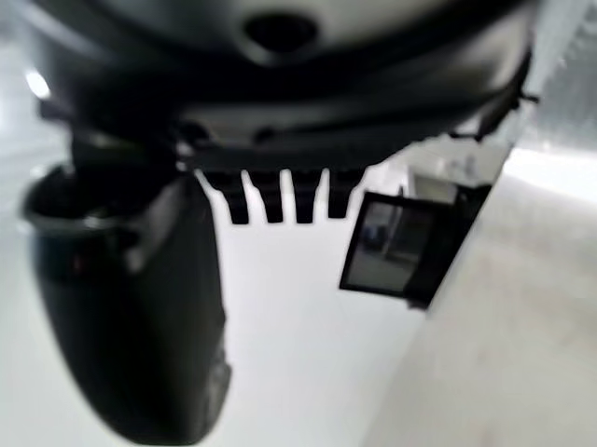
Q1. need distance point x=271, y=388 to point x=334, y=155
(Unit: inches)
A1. 44.2 inches

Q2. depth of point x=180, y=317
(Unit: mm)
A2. 72 millimeters

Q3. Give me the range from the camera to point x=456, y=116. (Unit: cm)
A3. 6.3 centimeters

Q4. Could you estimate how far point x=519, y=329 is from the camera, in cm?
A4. 26.9 centimeters

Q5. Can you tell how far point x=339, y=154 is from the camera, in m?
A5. 0.070 meters

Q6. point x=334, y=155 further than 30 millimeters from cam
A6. Yep

